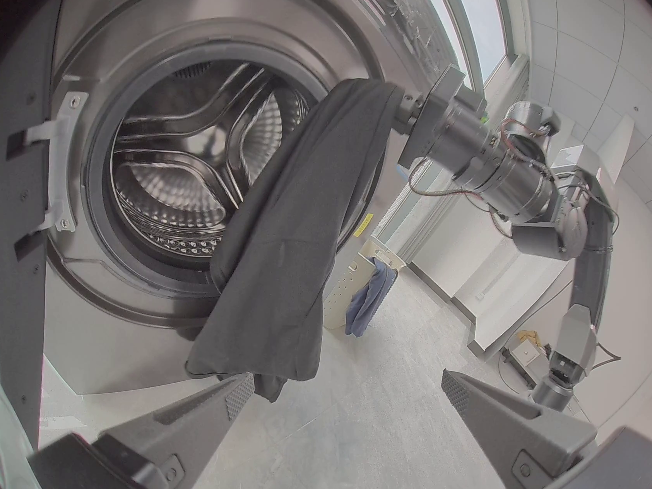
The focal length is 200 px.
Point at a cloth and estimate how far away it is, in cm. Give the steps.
Position in the image: (365, 302)
Endpoints: (353, 334), (384, 263)
Span in the image = sqrt((384 - 353)**2 + (334 - 263)**2) = 77 px
Physical span ~ 28.5 cm
Depth = focal length * physical span / span in the image = 200 * 28.5 / 77 = 74.0 cm
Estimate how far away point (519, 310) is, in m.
1.285
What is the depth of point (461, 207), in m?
1.992
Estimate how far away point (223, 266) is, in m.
0.219
